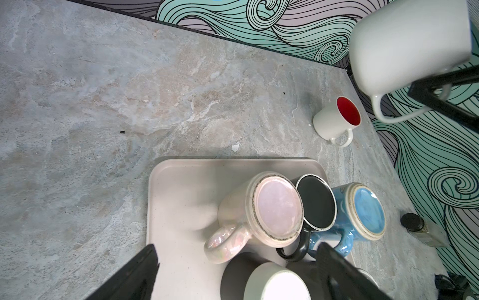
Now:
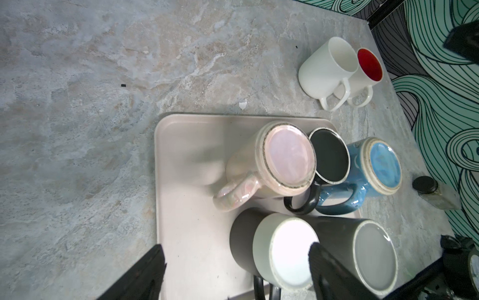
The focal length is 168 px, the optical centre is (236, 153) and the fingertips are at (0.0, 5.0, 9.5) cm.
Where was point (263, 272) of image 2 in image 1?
out of view
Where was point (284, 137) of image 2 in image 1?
[272, 188]
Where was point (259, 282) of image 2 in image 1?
out of view
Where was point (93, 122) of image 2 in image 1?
[89, 168]
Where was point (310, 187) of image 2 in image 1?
[299, 235]
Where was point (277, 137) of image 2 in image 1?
[265, 189]
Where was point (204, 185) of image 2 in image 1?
[196, 230]
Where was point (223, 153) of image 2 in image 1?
[216, 196]
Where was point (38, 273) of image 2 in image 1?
out of view
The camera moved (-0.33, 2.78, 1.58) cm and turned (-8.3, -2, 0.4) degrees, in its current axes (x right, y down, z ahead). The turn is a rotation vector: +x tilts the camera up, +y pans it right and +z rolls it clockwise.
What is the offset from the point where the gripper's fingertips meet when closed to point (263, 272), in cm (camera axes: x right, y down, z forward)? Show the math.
Match in image 1: out of view, so can't triangulate
Estimated depth: about 18.2 cm
Right of the camera: about 3.0 cm
Down from the camera: about 12.0 cm
From the fingertips = (right, down, depth) - fingertips = (3.0, 12.0, 18.2) - (0.0, 5.0, 9.5) = (3.0, 7.0, 8.7) cm
Would closing now pinch that exact spot? no
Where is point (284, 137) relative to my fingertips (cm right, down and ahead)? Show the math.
Match in image 1: (272, 188)
Lens distortion: small, but non-square pixels can throw off triangulation
Estimated depth: about 20.3 cm
Right of the camera: about 5.8 cm
Down from the camera: about -1.7 cm
From the fingertips = (right, down, depth) - fingertips = (5.8, -1.7, 20.3) - (0.0, 5.0, 9.5) = (5.8, -6.7, 10.8) cm
Would closing now pinch that exact spot? no
